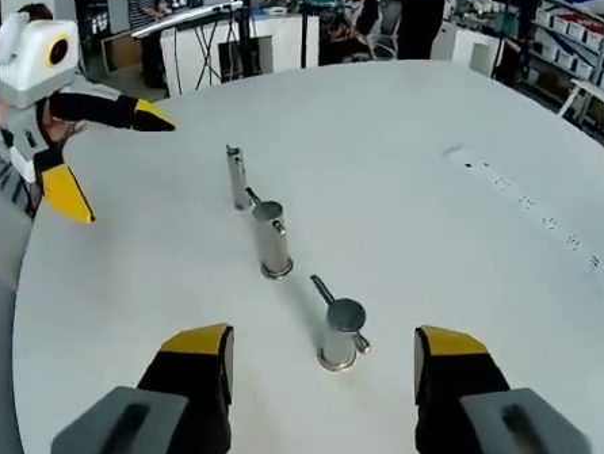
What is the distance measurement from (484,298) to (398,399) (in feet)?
0.372

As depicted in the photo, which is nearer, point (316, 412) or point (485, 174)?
point (316, 412)

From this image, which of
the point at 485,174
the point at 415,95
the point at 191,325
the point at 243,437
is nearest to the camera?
the point at 243,437

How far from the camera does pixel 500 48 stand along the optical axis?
2541 mm

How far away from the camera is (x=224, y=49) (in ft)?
6.131

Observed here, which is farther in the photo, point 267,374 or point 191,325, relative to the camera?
point 191,325

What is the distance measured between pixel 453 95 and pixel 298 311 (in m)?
0.592

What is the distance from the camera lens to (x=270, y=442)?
0.140 meters

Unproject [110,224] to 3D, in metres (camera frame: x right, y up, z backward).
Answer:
(-0.214, -0.001, -0.269)

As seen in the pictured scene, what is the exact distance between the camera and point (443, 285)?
21.6 centimetres

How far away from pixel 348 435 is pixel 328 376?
0.146 feet

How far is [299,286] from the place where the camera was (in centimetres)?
22.1

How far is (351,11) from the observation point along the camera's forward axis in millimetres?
1939

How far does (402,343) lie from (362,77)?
0.582m

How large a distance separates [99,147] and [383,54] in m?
2.555

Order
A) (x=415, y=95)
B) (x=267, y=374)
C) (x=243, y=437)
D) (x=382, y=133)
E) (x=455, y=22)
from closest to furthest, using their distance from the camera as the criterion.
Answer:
(x=243, y=437) < (x=267, y=374) < (x=382, y=133) < (x=415, y=95) < (x=455, y=22)

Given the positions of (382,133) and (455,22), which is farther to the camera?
(455,22)

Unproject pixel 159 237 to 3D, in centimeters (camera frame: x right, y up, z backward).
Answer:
(-14.0, -1.3, -25.6)

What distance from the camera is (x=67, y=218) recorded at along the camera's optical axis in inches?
10.78

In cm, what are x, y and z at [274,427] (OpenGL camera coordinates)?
(-1.8, -12.6, -14.7)

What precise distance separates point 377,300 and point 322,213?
0.103 meters

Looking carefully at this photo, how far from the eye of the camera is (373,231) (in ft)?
0.855

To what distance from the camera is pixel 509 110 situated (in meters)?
0.509
